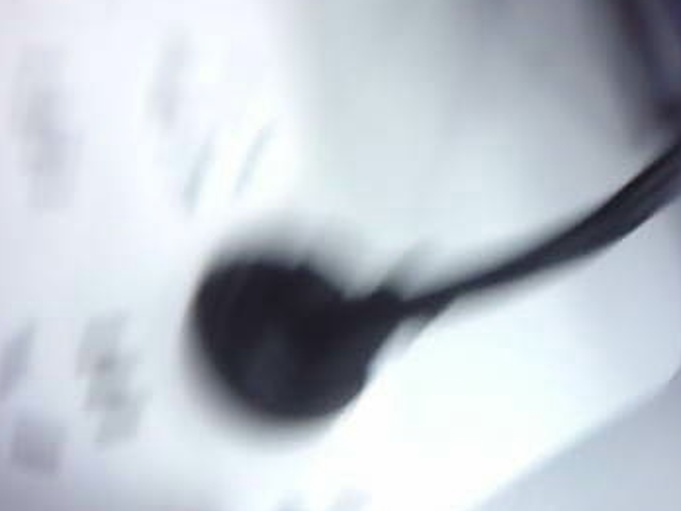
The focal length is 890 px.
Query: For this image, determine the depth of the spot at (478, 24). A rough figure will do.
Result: 27 centimetres
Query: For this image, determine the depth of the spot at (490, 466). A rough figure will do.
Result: 23 centimetres
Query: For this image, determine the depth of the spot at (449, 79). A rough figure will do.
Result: 26 centimetres
